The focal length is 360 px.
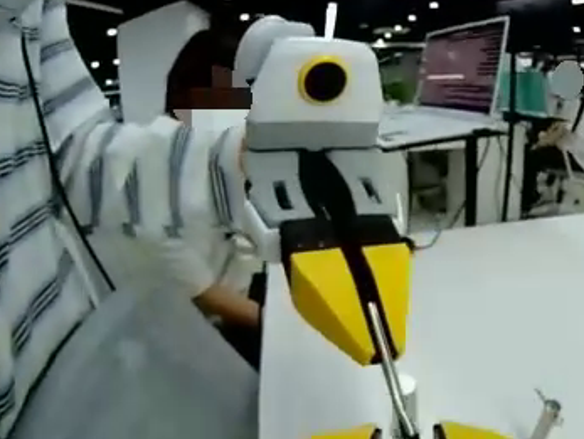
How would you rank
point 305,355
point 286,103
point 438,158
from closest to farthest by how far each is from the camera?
point 286,103 → point 305,355 → point 438,158

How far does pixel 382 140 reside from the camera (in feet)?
2.099

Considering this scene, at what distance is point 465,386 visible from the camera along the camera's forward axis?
0.914ft

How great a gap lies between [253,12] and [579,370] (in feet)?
19.152

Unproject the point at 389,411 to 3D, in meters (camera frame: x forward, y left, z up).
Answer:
(0.276, -0.080, -0.170)

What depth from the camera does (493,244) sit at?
20.76 inches

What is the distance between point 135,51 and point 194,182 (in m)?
4.561

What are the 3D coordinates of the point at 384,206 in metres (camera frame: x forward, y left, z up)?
(0.171, -0.045, 0.007)

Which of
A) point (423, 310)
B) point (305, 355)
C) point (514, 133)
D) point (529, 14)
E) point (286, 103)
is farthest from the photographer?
point (514, 133)

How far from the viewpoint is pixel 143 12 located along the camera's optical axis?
3680 millimetres

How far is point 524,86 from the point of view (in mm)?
1536

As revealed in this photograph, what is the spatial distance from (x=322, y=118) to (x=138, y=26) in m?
4.756

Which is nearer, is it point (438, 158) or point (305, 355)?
point (305, 355)

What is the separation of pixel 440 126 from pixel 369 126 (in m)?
0.577

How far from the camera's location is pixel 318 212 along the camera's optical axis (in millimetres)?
164

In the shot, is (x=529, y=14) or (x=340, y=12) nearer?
(x=529, y=14)

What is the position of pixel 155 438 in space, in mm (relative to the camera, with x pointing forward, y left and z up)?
(228, 120, -159)

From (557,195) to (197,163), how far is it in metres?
2.949

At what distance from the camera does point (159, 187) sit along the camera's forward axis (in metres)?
0.311

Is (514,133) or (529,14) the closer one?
(529,14)

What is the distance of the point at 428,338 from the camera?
1.165ft

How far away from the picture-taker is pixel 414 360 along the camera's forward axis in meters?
0.329

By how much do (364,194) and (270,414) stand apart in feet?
0.783
